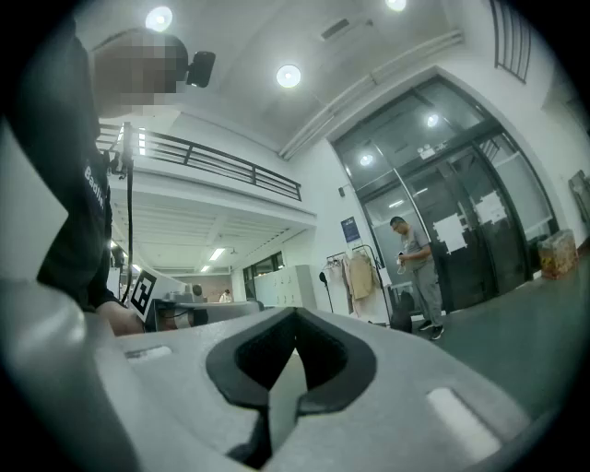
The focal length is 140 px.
How far away does the surface at (328, 150) sit from the point where this was shot (metres)? Number only.
=> 3.04
What's the range from the camera to the surface at (245, 156) (metres)? Number only.
=> 2.70
How far is the surface at (317, 166) from where the picture was taken (metres)? Number only.
=> 3.23
The surface at (338, 300) — depth (metres)? Number only.
=> 2.52
What distance separates the surface at (241, 272) from the surface at (317, 166) (metres)? Number only.
=> 5.32
